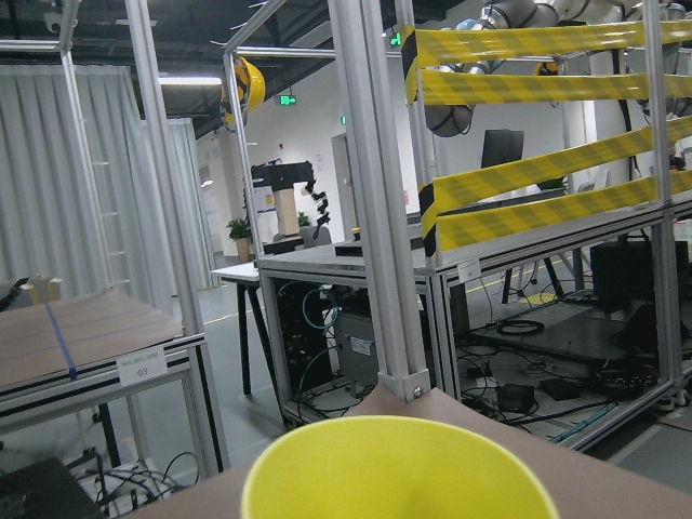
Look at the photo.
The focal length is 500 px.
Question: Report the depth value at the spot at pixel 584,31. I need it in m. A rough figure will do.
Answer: The spot at pixel 584,31 sits about 1.65 m away.

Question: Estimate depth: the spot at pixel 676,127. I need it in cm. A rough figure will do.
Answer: About 200 cm from the camera.

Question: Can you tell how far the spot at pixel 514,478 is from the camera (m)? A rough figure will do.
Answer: The camera is 0.13 m from the spot at pixel 514,478.

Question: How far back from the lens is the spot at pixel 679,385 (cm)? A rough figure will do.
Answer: 202 cm or so.

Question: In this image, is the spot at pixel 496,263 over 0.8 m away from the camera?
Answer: Yep.

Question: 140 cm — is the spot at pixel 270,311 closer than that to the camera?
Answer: Nope.

